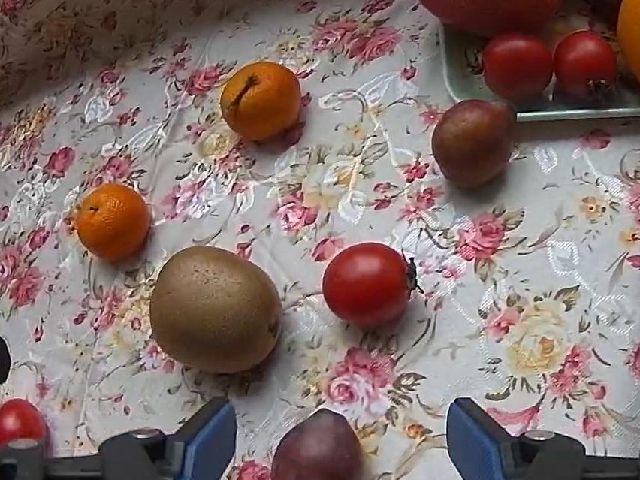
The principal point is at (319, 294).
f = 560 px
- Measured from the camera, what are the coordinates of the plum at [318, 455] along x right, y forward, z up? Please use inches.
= -0.4, 7.7, -2.6
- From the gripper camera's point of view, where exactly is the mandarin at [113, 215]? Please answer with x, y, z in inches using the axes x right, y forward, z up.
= -4.6, 10.4, 1.1
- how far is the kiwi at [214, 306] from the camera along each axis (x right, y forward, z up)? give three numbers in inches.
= -2.0, 8.5, -0.5
